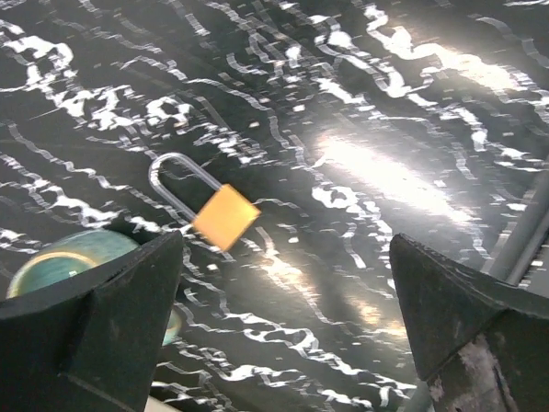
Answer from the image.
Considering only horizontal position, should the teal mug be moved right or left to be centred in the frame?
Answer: right
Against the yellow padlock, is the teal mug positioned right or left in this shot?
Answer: left
